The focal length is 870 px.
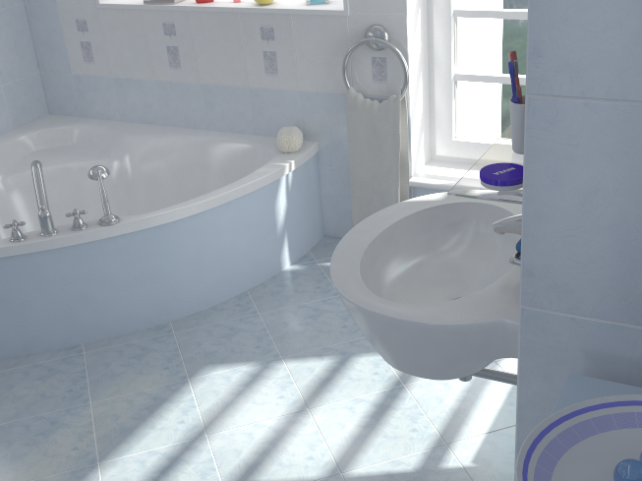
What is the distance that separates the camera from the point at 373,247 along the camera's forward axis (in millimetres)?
1966

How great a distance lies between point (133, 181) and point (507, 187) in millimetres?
2794

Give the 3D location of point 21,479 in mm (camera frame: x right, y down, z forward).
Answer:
(-895, 713, 2599)

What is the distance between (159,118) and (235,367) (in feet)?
5.10

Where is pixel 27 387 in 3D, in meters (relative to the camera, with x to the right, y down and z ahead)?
(-1.02, 0.51, 3.04)

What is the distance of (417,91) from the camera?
3541mm

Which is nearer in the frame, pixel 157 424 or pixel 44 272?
pixel 157 424

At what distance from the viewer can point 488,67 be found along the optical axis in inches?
137

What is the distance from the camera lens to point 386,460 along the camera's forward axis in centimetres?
254

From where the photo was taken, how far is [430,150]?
12.4 feet

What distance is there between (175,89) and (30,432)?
1802 mm

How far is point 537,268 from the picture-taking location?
130 centimetres

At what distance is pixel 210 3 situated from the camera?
3.80 m

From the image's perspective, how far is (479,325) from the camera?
160cm

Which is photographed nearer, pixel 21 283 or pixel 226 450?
pixel 226 450

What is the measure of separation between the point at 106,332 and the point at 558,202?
238 cm

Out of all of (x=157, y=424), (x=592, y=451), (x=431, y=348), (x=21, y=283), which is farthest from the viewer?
(x=21, y=283)

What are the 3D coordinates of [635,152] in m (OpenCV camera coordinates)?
(0.42, -0.12, 1.16)

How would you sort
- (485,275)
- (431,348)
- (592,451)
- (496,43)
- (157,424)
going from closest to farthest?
1. (592,451)
2. (431,348)
3. (485,275)
4. (157,424)
5. (496,43)

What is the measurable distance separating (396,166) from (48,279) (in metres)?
1.42

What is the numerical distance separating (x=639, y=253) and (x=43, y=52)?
3.70m

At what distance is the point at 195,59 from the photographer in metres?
3.90

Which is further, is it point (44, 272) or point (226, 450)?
point (44, 272)
